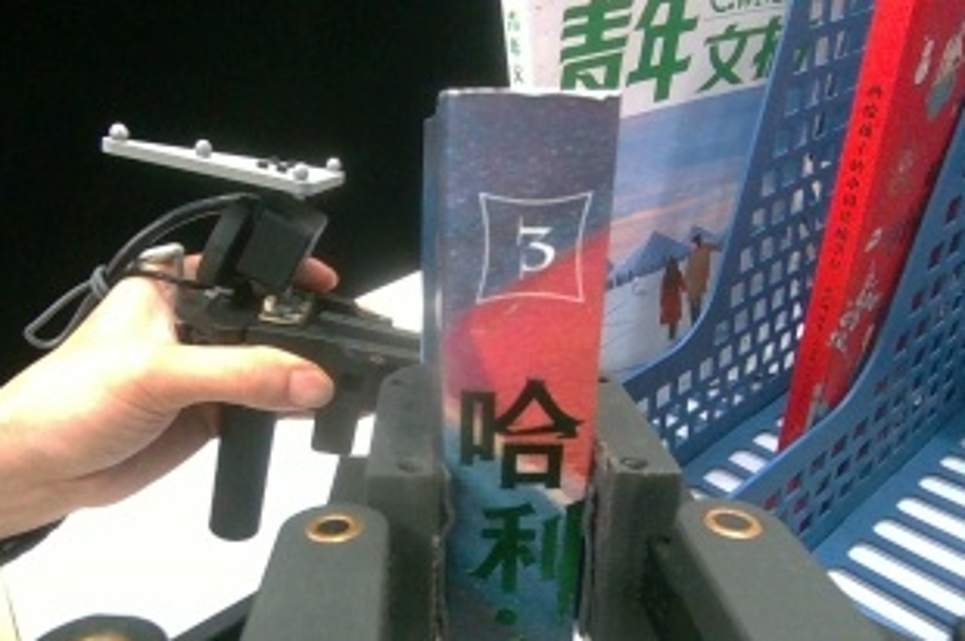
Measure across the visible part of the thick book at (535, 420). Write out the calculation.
Actual size: about 1.7 cm
Endpoints: (443, 416), (592, 423)
Size in pixels = sqrt((592 - 443)^2 + (423 - 416)^2) = 149 px
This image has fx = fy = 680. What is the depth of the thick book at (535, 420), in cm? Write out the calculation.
Distance from the camera = focal length * actual size / size in pixels = 680 * 1.7 / 149 = 7.8 cm
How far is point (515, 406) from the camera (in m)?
0.077
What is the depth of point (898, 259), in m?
0.277
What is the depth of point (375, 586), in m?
0.062
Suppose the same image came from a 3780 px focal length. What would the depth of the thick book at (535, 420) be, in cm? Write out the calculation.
Distance from the camera = focal length * actual size / size in pixels = 3780 * 1.7 / 149 = 43.1 cm
